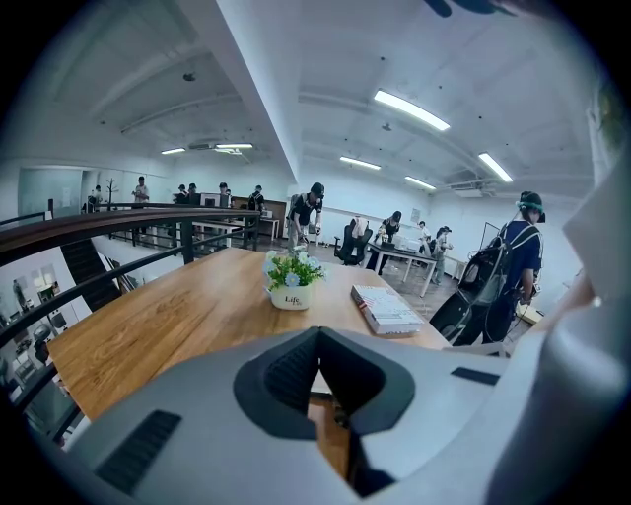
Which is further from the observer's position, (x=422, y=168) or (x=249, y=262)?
(x=422, y=168)

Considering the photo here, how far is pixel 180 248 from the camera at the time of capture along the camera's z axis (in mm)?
704

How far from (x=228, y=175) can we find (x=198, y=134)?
1.563m

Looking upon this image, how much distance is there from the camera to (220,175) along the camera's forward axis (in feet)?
12.990

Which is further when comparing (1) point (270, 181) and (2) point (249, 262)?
(1) point (270, 181)

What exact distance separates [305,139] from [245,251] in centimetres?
394.8

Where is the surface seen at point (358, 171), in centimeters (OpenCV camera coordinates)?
(136.1, -257.4, 421.5)

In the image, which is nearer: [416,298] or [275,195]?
[416,298]

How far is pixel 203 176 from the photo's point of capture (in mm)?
3882

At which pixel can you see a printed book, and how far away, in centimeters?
(384, 309), 41.0 centimeters

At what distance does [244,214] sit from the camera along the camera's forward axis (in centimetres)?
139.4

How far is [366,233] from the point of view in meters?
2.277

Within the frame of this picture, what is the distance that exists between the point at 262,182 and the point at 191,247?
13.515 ft

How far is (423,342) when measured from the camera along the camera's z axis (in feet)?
1.065

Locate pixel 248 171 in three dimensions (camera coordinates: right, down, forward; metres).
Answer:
(-2.043, -2.555, 4.062)

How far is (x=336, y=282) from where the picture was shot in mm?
663

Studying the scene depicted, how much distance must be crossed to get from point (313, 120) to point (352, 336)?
3.886 meters

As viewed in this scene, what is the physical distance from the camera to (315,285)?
606 mm
